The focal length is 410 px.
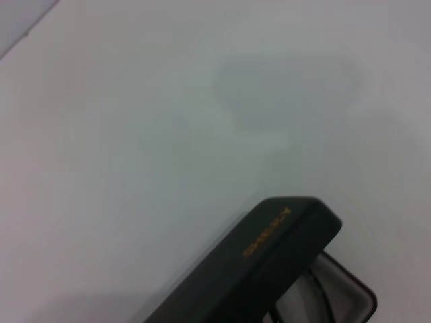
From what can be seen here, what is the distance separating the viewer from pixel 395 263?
0.771 feet

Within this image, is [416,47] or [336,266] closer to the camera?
[336,266]

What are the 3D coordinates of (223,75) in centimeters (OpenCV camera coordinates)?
(0.9, -6.3, 29.6)

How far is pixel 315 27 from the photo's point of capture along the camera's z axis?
0.306 m

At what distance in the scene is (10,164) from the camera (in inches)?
11.13

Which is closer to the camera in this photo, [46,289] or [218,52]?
[46,289]

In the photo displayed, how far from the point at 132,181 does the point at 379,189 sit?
6.11 inches

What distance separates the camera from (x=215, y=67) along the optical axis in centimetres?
30.0

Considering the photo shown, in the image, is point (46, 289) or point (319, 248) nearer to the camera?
point (319, 248)

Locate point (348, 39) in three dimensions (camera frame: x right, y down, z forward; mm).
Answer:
(100, -89, 299)

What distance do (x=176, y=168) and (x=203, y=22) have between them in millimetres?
123

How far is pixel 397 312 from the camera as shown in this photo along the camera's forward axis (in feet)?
0.737

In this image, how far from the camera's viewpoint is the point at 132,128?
0.285 metres

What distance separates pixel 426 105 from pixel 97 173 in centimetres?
22.2

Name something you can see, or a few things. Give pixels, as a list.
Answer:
- black glasses case (269,269)

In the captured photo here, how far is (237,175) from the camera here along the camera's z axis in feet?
0.867

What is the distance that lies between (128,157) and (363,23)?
19.6 cm

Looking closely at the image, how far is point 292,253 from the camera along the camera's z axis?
0.562 ft
